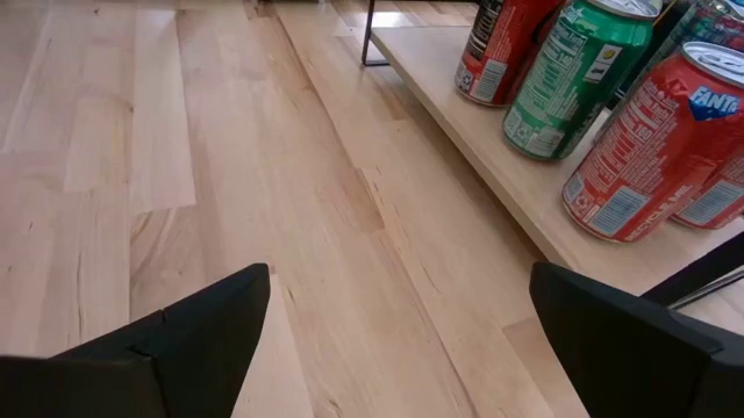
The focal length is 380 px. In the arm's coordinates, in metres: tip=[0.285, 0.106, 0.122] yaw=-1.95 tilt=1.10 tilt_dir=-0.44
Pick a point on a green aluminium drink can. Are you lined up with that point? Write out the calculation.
Green aluminium drink can: at (595, 44)
Spot straight below the gripper: (355, 409)
Gap right in the picture: about 0.137 m
Gap up in the picture: about 0.188 m
Picture right, in the arm's axes = (cos(yaw), sin(yaw)) = (cos(-1.95), sin(-1.95)) = (-0.370, -0.929)
Picture up, in the arm's axes = (-sin(yaw), cos(yaw)) = (0.929, -0.370)
Move = gap right * picture right + gap up * picture up = 0.137 * (-0.370, -0.929) + 0.188 * (0.929, -0.370) = (0.124, -0.197) m
Goal = tip + move = (0.285, 0.106) + (0.124, -0.197) = (0.409, -0.091) m
Length of the move = sqrt(0.124^2 + (-0.197)^2) = 0.233 m
Lined up (within 0.02 m)? 0.233 >= 0.02, so no
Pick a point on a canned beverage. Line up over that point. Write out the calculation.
Canned beverage: at (507, 22)
Spot straight below the gripper: (355, 409)
Gap right in the picture: about 0.103 m
Gap up in the picture: about 0.265 m
Picture right, in the arm's axes = (cos(yaw), sin(yaw)) = (cos(-1.95), sin(-1.95)) = (-0.370, -0.929)
Picture up, in the arm's axes = (-sin(yaw), cos(yaw)) = (0.929, -0.370)
Move = gap right * picture right + gap up * picture up = 0.103 * (-0.370, -0.929) + 0.265 * (0.929, -0.370) = (0.208, -0.194) m
Goal = tip + move = (0.285, 0.106) + (0.208, -0.194) = (0.493, -0.088) m
Length of the move = sqrt(0.208^2 + (-0.194)^2) = 0.284 m
Already lined up (within 0.02 m)? 0.284 >= 0.02, so no
